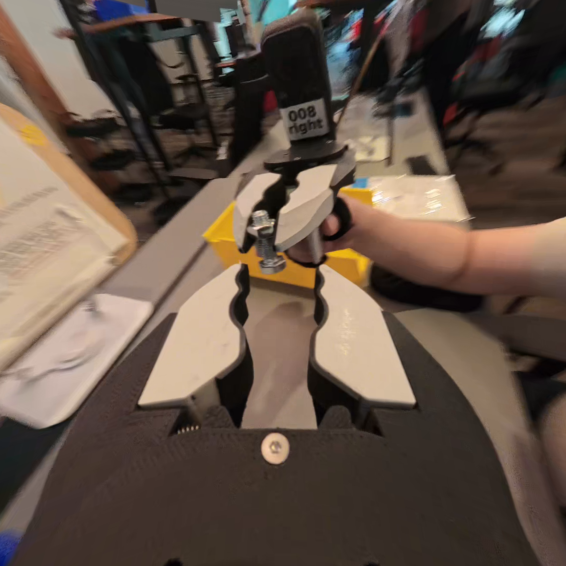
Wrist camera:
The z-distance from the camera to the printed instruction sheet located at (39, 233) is 30.3 cm.
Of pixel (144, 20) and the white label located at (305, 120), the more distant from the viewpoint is pixel (144, 20).
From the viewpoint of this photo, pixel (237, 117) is 99.8 cm away.
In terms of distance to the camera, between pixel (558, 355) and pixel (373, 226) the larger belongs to pixel (558, 355).
